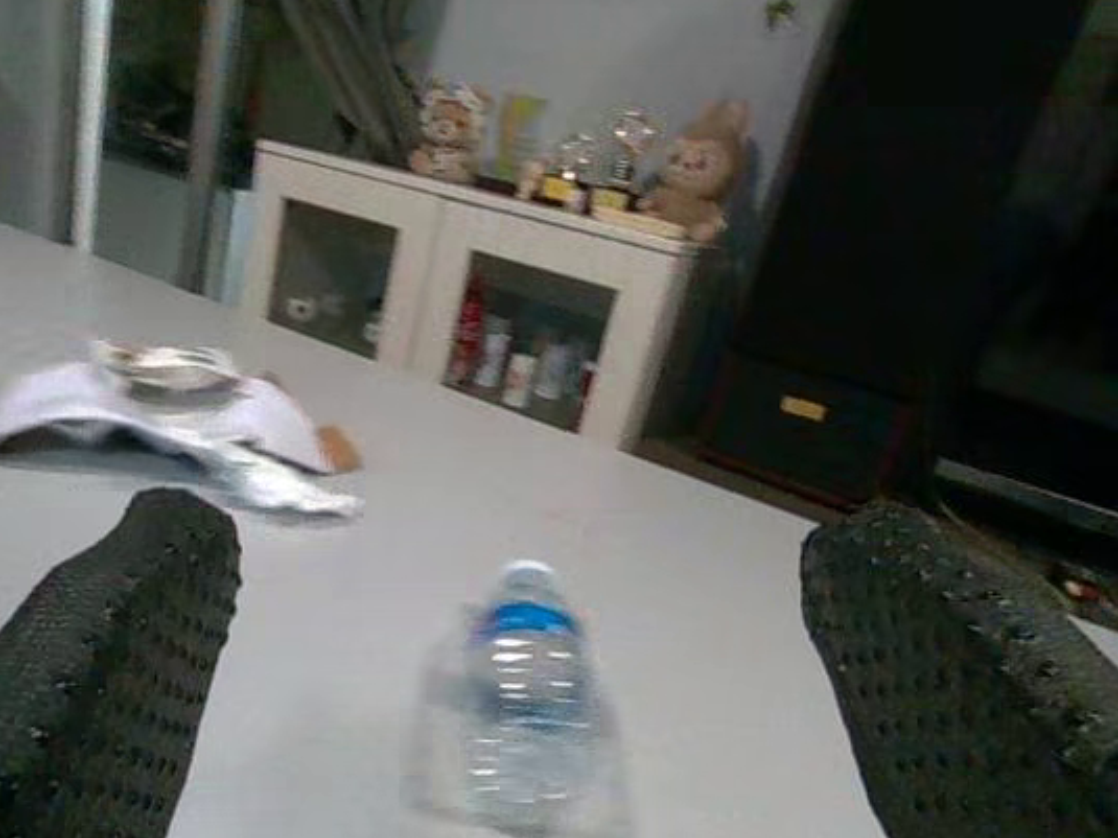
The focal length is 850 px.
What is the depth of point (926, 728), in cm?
7.8
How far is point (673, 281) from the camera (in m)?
1.160
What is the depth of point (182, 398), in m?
0.614
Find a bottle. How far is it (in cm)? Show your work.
Location: (529, 671)
Edge pixels: (470, 697), (595, 700)
Size in the image = √((595 − 470)² + (700 − 697)²) = 125 px
Actual size ≈ 5.2 cm
Distance = focal length × actual size ÷ size in the image = 850 × 5.2 ÷ 125 = 35.4 cm
